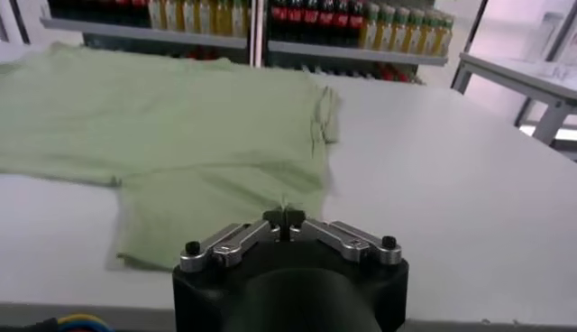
**Does the spot at pixel x=210, y=163 or the spot at pixel x=132, y=216 sit farther from the camera? Use a full sentence.**
Out of the spot at pixel x=210, y=163 and the spot at pixel x=132, y=216, the one further from the camera is the spot at pixel x=210, y=163.

**Could you figure out which of the spot at pixel x=278, y=192 and the spot at pixel x=108, y=217 is farther away? Use a full sentence.**
Between the spot at pixel x=108, y=217 and the spot at pixel x=278, y=192, the one that lies farther from the camera is the spot at pixel x=278, y=192.

**In this picture, how far from the camera is the spot at pixel x=419, y=186 in cm? Round it. Use a full sentence.**
Seen from the camera, the spot at pixel x=419, y=186 lies at a depth of 32cm.

